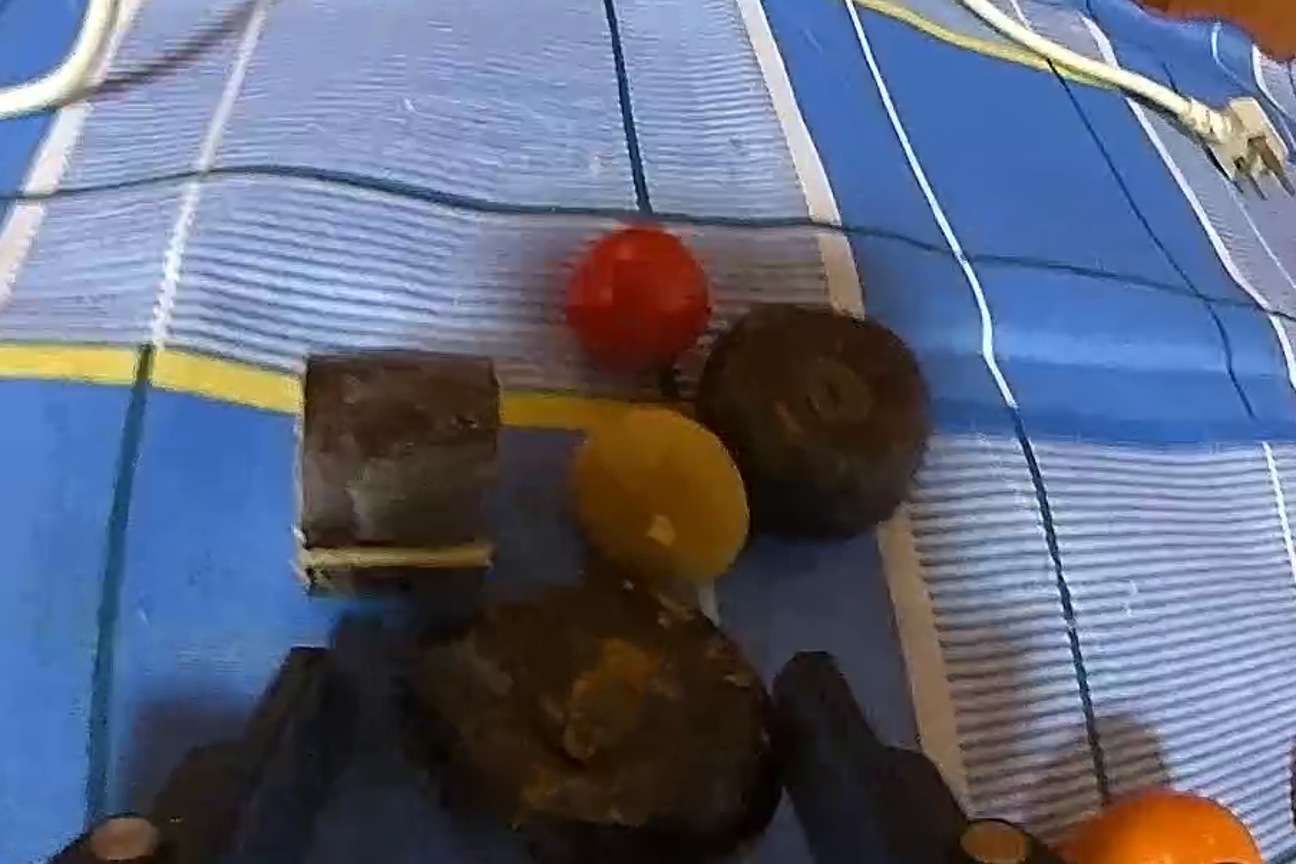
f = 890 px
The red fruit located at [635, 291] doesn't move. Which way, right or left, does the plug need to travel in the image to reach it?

left

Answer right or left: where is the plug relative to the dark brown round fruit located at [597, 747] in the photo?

right

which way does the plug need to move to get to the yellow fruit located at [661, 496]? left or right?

left

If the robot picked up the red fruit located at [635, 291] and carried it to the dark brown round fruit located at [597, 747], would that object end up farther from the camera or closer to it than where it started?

closer

